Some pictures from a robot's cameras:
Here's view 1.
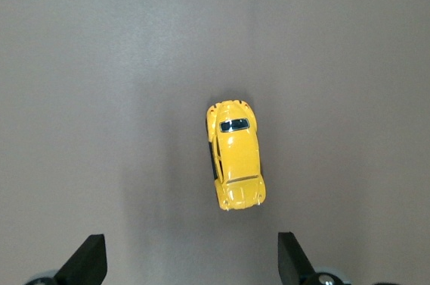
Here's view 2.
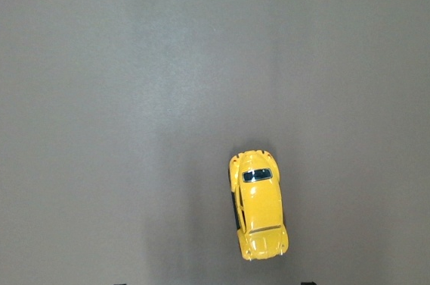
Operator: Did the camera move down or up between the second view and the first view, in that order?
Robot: down
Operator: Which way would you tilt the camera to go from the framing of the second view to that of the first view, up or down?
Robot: down
